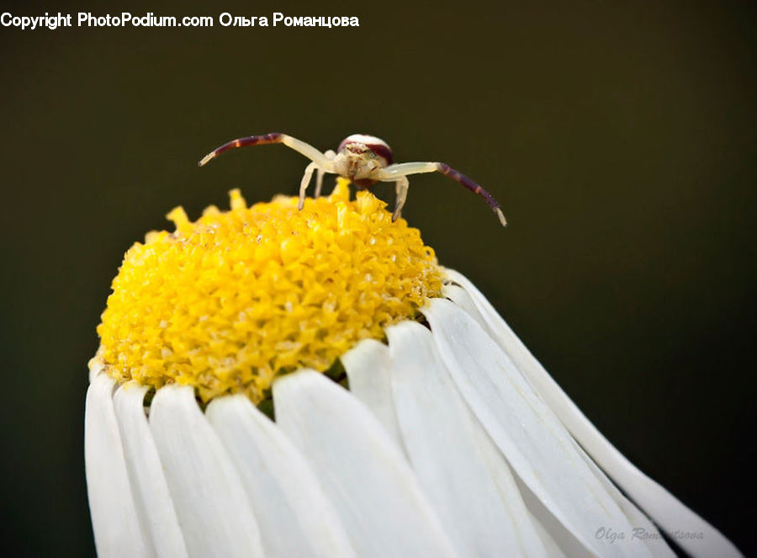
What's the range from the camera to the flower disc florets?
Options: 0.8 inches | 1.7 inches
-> 1.7 inches
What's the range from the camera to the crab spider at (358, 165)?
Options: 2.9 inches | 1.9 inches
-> 1.9 inches
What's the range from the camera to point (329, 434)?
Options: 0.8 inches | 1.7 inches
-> 1.7 inches
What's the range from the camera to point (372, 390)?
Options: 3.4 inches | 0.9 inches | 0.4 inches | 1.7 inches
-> 1.7 inches
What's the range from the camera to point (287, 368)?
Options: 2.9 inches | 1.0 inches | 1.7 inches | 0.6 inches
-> 1.7 inches
